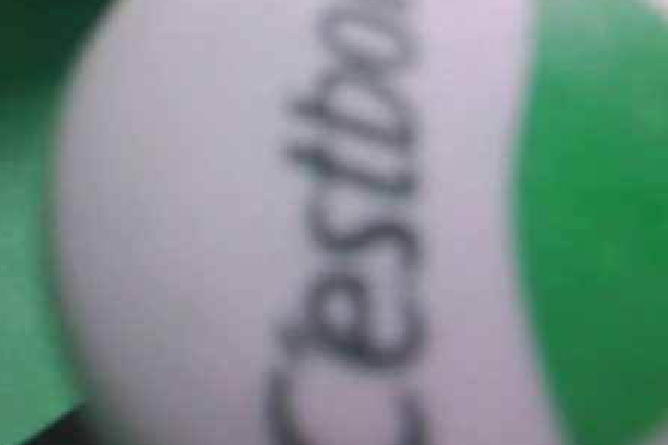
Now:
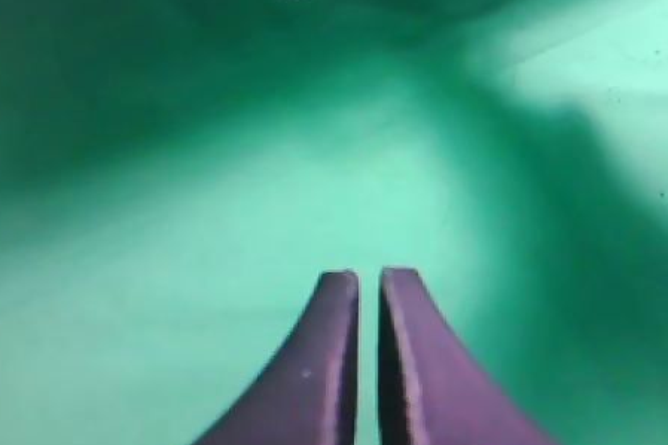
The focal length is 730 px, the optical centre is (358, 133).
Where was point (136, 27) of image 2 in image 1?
out of view
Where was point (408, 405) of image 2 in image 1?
on the gripper
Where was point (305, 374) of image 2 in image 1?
on the gripper
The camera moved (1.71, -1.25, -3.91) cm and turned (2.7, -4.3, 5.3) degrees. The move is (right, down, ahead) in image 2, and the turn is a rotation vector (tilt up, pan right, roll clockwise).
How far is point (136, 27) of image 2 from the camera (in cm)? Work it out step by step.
In image 1: out of view, so can't triangulate
Depth ~ 57.9 cm
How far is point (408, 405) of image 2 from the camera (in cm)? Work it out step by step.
In image 1: it moves with the camera, so can't triangulate
Depth ~ 8.1 cm
